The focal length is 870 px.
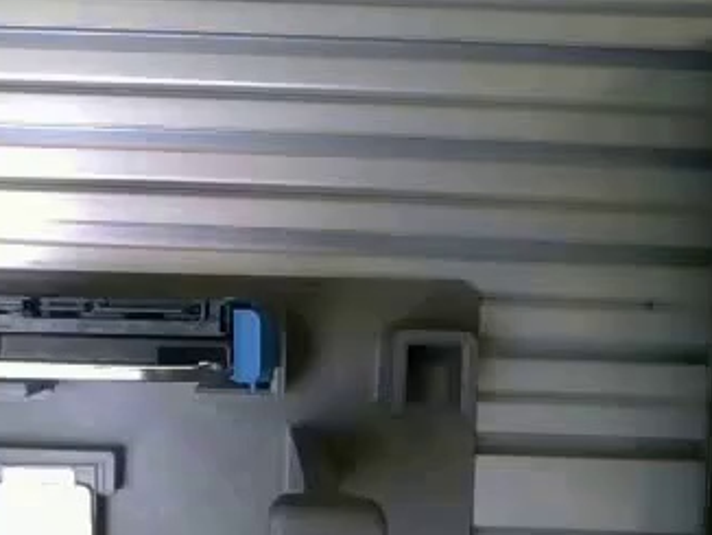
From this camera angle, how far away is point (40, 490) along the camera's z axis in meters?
0.326

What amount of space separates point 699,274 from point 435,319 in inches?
4.53

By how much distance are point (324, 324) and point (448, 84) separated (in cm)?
11.3

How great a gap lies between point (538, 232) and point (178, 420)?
169 mm

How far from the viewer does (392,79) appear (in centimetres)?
37.2

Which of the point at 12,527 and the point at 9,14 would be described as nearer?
the point at 12,527

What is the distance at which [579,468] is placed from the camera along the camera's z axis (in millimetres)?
373

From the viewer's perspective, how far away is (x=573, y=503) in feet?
1.219

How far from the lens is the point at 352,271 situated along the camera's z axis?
366mm

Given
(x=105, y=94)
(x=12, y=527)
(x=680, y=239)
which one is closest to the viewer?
(x=12, y=527)

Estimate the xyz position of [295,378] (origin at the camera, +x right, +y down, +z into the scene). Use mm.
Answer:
(-25, 46, 354)

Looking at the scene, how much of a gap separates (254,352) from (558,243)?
21.9 centimetres

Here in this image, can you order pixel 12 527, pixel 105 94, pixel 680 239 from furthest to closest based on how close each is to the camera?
pixel 680 239, pixel 105 94, pixel 12 527

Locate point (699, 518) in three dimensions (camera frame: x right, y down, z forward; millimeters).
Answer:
(146, 108, 379)

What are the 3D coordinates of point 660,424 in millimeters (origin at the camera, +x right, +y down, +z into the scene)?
(129, 68, 380)

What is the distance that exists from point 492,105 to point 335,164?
2.76 inches

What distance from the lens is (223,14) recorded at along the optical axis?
36.7cm

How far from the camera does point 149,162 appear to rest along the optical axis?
360mm

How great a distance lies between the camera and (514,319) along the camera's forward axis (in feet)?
1.225

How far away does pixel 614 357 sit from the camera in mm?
379

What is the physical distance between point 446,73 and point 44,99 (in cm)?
16.9

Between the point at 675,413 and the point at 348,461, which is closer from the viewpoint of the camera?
the point at 348,461
